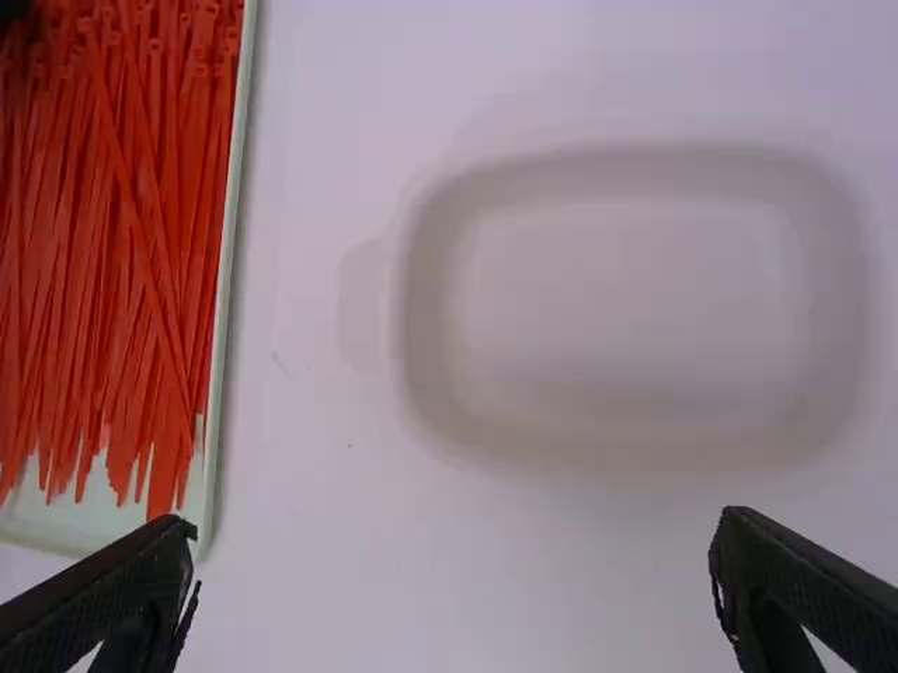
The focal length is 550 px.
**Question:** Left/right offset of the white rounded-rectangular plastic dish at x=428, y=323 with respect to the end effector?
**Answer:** 12 millimeters to the left

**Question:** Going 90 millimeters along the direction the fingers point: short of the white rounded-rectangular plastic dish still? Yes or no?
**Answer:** yes

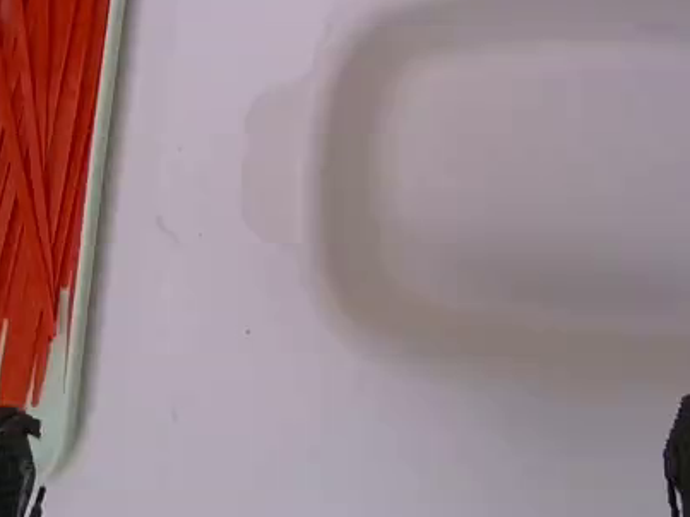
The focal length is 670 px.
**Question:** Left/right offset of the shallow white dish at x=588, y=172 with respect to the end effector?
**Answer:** 89 millimeters to the right

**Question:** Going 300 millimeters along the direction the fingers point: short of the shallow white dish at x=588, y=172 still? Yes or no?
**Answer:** no

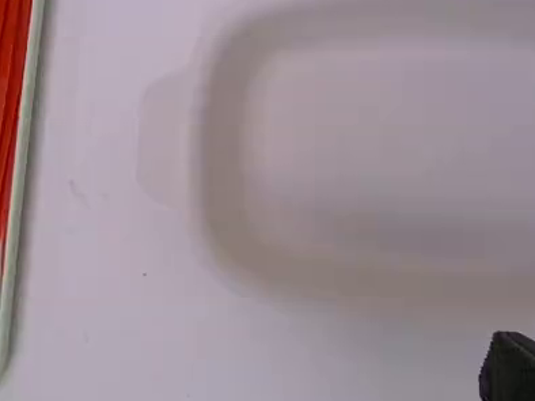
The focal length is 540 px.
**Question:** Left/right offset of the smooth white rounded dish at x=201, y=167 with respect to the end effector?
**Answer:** 14 millimeters to the left

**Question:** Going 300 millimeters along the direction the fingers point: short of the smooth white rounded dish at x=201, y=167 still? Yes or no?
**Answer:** no

